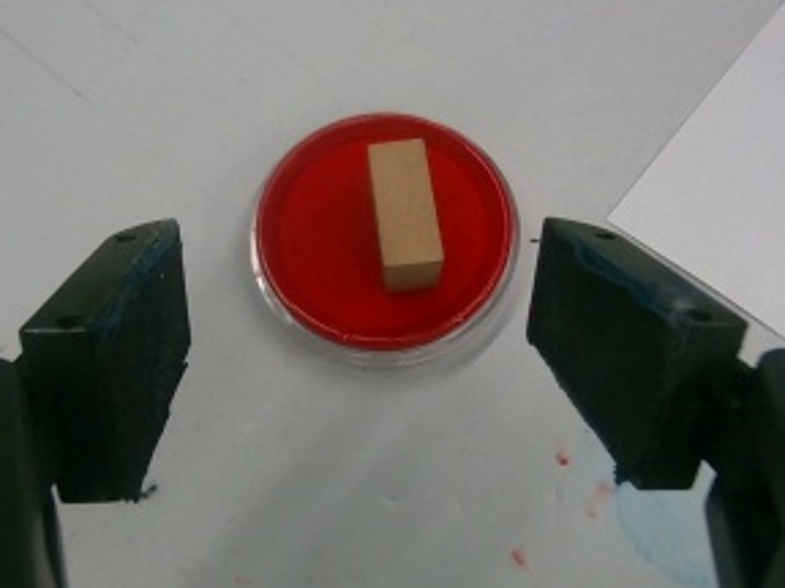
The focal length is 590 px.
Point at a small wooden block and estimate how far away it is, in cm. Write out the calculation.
Position in the image: (399, 186)
Edge pixels: (378, 219), (435, 211)
Apparent size = √((435 − 378)² + (219 − 211)²) = 58 px
Physical size ≈ 1.4 cm
Distance from the camera = focal length × physical size / apparent size = 590 × 1.4 / 58 = 14.2 cm
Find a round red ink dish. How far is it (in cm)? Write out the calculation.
Position in the image: (380, 328)
Edge pixels: (252, 240), (519, 240)
Apparent size = 519 − 252 = 267 px
Physical size ≈ 7.8 cm
Distance from the camera = focal length × physical size / apparent size = 590 × 7.8 / 267 = 17.2 cm
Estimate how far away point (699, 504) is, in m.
0.158
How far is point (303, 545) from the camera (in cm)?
16.3
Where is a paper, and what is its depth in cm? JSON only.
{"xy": [764, 202], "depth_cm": 18.1}
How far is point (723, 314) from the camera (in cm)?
7.6
